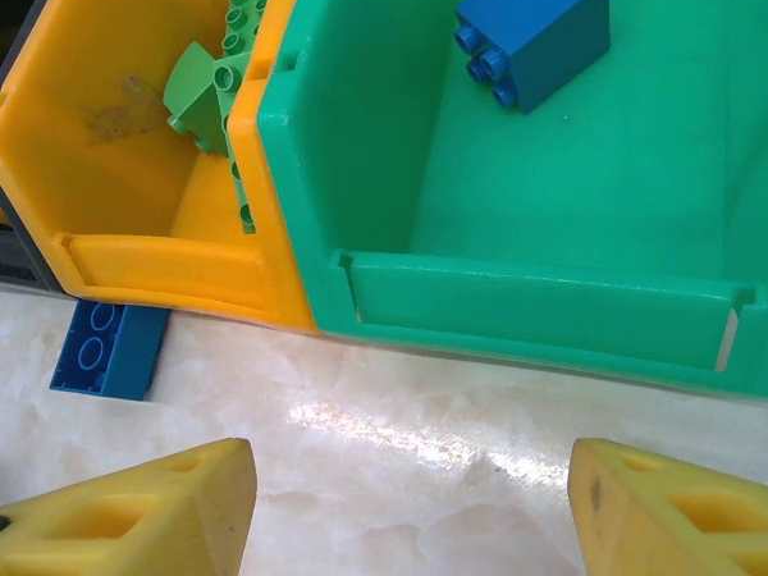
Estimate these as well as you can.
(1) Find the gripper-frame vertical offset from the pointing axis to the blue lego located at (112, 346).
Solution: down 4.1 centimetres
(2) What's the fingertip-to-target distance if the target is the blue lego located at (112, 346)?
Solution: 16.1 centimetres
